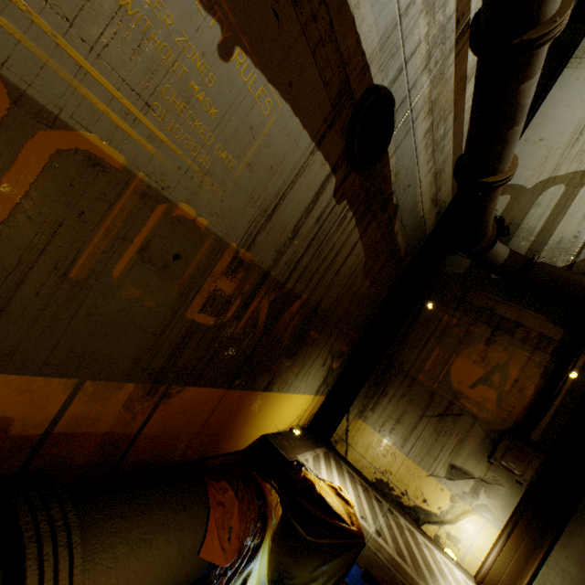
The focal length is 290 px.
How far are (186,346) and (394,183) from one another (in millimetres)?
3503

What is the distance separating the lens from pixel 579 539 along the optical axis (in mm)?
4227

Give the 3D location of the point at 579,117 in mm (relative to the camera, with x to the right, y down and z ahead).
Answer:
(5920, -3616, 6043)

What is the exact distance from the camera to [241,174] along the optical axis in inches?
89.2

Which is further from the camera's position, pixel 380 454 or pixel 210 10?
pixel 380 454

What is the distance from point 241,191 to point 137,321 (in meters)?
1.28

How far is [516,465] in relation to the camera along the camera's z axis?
462cm

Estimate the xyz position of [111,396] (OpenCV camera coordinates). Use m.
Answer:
(-1.43, 0.82, 2.31)

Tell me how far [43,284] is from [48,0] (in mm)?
1308

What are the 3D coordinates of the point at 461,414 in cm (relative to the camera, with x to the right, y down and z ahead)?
(306, 222, 531)

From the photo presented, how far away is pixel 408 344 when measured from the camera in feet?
20.0

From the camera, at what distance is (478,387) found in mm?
5328

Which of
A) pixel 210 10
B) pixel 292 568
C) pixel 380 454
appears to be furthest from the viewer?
pixel 380 454

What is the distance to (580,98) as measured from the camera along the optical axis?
6.15m

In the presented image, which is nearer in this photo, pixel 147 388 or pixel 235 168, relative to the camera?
pixel 235 168

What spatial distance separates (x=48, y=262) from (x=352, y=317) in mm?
4467

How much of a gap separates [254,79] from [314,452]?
5480 millimetres

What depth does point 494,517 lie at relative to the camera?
469cm

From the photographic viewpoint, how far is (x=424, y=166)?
183 inches

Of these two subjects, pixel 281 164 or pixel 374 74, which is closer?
pixel 281 164

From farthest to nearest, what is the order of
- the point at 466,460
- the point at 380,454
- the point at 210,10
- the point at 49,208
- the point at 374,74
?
the point at 380,454, the point at 466,460, the point at 374,74, the point at 210,10, the point at 49,208

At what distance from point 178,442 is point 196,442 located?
32 centimetres

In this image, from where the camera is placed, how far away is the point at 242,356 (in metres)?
3.37
